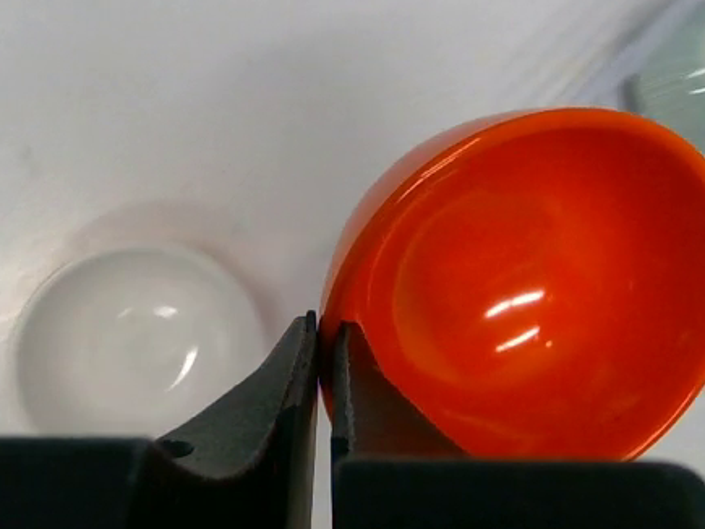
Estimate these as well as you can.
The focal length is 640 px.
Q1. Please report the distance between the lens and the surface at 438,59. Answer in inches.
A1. 16.6 inches

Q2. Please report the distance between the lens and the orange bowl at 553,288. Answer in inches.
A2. 7.7 inches

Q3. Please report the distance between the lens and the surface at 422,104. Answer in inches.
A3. 16.4 inches

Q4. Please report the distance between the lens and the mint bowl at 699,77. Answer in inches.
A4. 16.2 inches

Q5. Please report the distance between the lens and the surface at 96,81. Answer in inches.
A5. 13.9 inches

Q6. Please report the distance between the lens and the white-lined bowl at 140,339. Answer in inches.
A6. 13.1 inches

